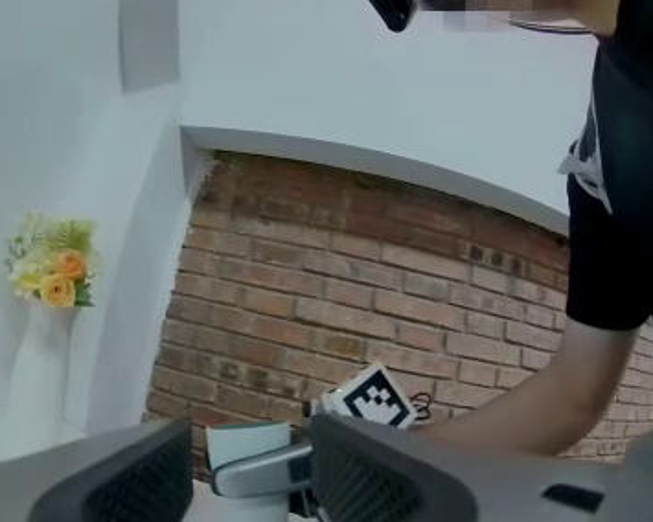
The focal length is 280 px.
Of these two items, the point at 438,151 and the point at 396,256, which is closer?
the point at 438,151

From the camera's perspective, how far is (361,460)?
68 mm

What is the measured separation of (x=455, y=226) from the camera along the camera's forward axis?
72.2cm

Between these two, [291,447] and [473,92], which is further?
[473,92]

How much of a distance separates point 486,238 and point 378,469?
0.792m

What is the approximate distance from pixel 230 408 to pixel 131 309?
12.28 inches

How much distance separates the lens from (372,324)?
0.632 metres

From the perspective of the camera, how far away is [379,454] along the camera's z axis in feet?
0.210

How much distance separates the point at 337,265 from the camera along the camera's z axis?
65.5 centimetres

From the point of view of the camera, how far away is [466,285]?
0.689 meters

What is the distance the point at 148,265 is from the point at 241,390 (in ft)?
1.139

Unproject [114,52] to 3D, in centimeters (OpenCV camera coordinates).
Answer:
(-42.1, -47.8, 42.0)

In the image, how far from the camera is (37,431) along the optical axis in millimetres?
223

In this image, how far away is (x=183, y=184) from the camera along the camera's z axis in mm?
603

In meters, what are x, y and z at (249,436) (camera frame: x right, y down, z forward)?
(-0.059, 0.147, 0.198)

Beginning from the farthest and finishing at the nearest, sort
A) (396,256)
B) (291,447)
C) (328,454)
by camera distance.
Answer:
(396,256) → (291,447) → (328,454)

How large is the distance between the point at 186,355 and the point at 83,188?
43.3 centimetres

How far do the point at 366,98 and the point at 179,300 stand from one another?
603 millimetres

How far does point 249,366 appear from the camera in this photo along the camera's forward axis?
570 millimetres

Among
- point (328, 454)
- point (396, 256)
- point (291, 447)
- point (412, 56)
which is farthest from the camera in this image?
point (396, 256)

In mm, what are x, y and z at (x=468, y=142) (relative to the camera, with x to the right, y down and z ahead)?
(308, -252, 575)

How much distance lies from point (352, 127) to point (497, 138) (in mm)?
324

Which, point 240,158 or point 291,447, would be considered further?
point 240,158
